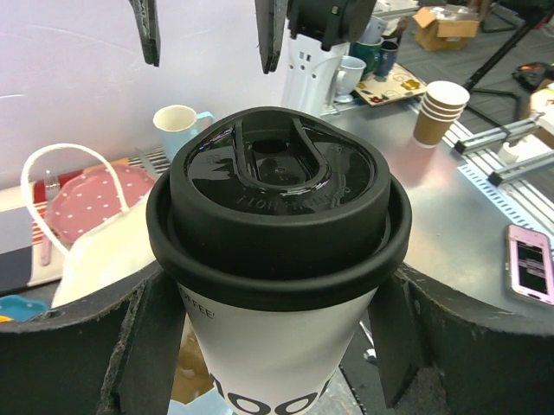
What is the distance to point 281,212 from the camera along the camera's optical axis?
3.62 inches

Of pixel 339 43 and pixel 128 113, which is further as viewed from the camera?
pixel 128 113

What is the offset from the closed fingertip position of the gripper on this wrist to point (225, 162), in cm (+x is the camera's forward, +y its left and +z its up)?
(-3.9, 1.7, 3.4)

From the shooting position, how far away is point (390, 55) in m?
0.90

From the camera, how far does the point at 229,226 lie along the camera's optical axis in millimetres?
84

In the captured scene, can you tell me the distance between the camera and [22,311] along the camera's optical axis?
0.51m

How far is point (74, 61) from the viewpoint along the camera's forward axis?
59.2 centimetres

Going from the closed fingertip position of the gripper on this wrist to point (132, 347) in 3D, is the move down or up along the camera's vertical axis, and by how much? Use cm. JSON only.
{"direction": "down", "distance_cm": 1.7}

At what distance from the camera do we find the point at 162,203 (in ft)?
0.36

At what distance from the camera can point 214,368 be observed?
0.13m

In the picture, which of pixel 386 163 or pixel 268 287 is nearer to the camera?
pixel 268 287

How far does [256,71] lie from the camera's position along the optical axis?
76.5 cm

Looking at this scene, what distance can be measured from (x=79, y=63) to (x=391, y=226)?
684 mm

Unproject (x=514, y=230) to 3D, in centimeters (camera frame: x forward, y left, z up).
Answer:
(65.2, -45.2, -4.2)

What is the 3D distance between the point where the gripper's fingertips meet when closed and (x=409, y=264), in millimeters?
528

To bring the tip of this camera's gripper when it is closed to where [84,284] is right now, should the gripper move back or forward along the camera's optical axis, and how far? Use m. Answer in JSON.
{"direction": "forward", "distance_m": 0.160}

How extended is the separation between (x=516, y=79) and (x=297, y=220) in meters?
3.33

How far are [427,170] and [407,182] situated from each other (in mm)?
69

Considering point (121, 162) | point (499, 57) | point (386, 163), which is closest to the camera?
point (386, 163)

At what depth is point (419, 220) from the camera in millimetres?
678

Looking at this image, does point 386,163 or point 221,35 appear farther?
point 221,35

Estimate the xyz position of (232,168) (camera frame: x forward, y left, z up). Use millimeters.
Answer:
(108, 16, 13)

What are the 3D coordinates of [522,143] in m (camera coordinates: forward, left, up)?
(0.834, -0.597, 0.161)

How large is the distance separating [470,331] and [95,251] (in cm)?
34.1

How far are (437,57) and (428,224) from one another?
264.5cm

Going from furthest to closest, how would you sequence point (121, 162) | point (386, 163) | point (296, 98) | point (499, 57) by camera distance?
point (499, 57)
point (121, 162)
point (296, 98)
point (386, 163)

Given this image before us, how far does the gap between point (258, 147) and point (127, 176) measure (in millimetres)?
642
